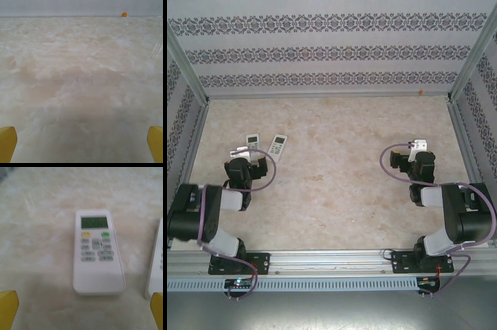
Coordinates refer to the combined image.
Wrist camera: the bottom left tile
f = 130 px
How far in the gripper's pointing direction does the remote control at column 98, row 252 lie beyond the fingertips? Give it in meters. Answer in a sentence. Looking down the gripper's axis, the fingertips are behind the remote control at column 98, row 252 by 0.075 meters.
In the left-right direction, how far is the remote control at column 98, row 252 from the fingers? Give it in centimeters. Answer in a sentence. To line the gripper up with the remote control at column 98, row 252, it needs to move 1.7 centimeters to the right.
